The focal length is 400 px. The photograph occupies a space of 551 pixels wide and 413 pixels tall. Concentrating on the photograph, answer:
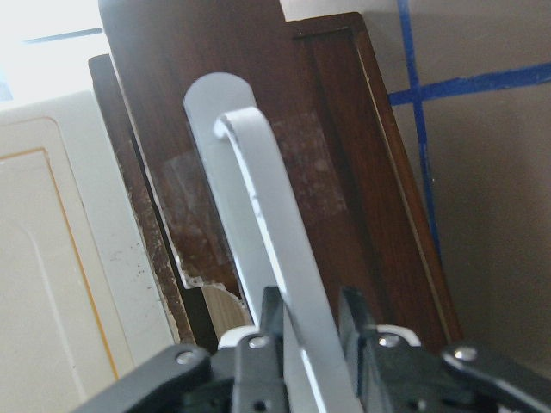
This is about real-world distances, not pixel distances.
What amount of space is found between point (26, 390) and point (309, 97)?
0.776ft

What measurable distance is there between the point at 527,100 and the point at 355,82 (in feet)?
0.42

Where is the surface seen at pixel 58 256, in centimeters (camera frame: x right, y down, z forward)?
(-13.9, 3.2, 24.9)

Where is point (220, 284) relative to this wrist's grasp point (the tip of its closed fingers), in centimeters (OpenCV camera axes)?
(-3.7, -0.6, 0.7)

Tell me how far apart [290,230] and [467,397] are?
0.07m

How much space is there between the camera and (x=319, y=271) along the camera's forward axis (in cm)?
19.0

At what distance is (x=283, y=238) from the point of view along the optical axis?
0.451 ft

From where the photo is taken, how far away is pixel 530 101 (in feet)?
0.68

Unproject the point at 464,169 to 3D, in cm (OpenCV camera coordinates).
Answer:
(11.9, -2.3, 26.4)

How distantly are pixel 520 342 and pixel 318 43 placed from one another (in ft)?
0.82

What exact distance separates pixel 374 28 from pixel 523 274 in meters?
0.20

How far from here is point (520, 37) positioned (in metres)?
0.20

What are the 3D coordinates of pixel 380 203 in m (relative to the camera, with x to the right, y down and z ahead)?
(0.074, -0.001, 0.304)

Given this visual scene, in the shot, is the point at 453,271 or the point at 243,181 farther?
the point at 453,271

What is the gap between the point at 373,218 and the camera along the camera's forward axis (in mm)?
301

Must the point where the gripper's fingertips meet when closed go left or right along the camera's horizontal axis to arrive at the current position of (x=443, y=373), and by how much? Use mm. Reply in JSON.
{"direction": "right", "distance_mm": 28}

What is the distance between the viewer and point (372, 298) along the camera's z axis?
0.29m

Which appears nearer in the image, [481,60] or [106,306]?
[481,60]

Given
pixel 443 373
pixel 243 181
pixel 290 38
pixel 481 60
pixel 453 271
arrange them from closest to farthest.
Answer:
pixel 443 373, pixel 243 181, pixel 290 38, pixel 481 60, pixel 453 271

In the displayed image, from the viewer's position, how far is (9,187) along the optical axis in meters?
0.24

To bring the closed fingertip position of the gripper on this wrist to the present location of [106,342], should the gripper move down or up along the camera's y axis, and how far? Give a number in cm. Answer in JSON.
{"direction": "down", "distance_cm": 4.7}

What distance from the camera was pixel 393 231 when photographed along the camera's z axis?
30.5 centimetres

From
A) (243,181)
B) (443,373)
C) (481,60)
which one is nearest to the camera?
(443,373)

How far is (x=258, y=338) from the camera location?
0.366ft

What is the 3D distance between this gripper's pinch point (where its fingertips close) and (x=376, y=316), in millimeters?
154

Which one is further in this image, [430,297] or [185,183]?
[430,297]

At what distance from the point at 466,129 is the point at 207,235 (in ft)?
0.59
